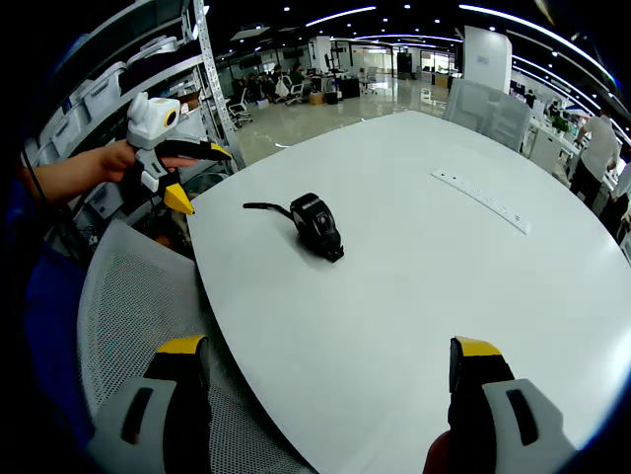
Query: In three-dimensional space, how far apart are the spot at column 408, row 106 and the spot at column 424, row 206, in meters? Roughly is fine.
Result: 4.46
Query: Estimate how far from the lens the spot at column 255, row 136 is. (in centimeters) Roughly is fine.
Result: 316
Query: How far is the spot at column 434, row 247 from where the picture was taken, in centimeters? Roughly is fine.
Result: 33
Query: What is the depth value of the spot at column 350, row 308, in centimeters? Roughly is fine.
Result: 28
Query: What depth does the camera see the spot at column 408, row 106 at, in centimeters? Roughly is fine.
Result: 348
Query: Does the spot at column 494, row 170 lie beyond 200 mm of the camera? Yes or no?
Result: Yes
